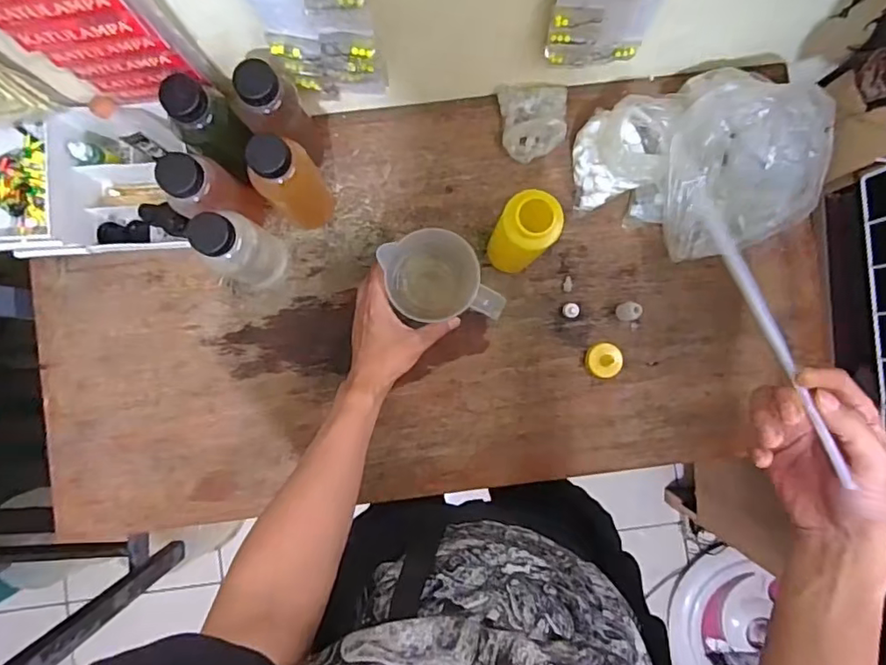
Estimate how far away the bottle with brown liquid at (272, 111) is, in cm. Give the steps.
Endpoints: (233, 70), (323, 160)
Actual span ≈ 14.1 cm
Span in the image = √((323 - 233)² + (160 - 70)²) = 127 px
Focal length ≈ 550 px
Depth = focal length · actual span / span in the image = 550 · 14.1 / 127 = 61.1 cm
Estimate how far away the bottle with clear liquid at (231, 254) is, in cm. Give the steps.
Endpoints: (190, 220), (283, 277)
Actual span ≈ 11.9 cm
Span in the image = √((283 - 190)² + (277 - 220)²) = 109 px
Depth = focal length · actual span / span in the image = 550 · 11.9 / 109 = 60.0 cm
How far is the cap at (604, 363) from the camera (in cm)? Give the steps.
Endpoints: (584, 360), (623, 360)
Actual span ≈ 4.9 cm
Span in the image = 623 - 584 = 39 px
Depth = focal length · actual span / span in the image = 550 · 4.9 / 39 = 69.1 cm
